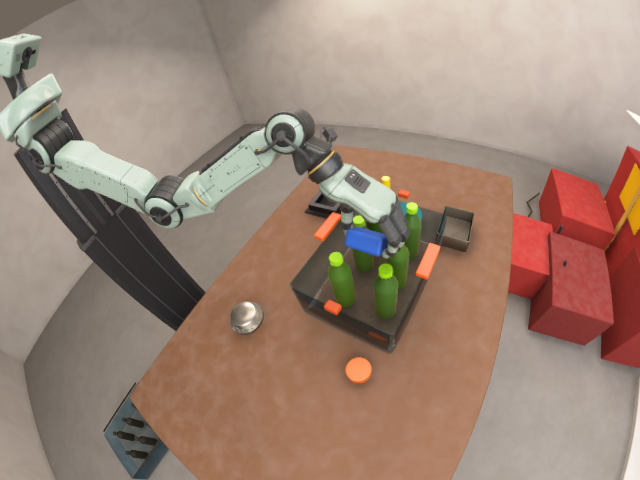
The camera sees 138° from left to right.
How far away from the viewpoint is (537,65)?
1.508 metres

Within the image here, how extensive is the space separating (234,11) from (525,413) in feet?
16.164

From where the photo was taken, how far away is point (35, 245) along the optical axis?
5.935 feet

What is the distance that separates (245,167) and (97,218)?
68.7cm

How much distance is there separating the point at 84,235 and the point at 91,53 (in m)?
3.051

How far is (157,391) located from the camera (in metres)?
0.578

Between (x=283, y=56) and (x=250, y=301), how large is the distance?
3.376 meters

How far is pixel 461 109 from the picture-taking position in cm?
234.2

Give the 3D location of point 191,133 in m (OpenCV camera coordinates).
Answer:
(-1.914, -1.586, 3.426)

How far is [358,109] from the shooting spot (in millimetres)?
3033

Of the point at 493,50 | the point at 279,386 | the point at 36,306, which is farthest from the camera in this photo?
the point at 36,306

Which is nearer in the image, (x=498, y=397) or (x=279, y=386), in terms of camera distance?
(x=279, y=386)

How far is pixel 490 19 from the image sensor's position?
4.807 ft

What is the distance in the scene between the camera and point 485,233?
0.725 m

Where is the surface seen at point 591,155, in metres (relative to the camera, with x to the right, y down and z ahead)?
(2.917, -0.908, 1.675)

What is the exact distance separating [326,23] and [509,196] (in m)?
2.804

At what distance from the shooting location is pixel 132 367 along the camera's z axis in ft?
4.992

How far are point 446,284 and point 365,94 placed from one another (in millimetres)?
2870

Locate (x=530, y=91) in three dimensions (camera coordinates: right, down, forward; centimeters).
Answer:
(206.6, -145.8, 173.8)

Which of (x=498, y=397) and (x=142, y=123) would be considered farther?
(x=142, y=123)

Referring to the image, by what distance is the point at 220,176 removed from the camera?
1.513 ft

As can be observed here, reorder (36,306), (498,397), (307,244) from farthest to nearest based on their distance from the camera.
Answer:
(36,306) → (498,397) → (307,244)

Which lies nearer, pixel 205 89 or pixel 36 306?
pixel 36 306
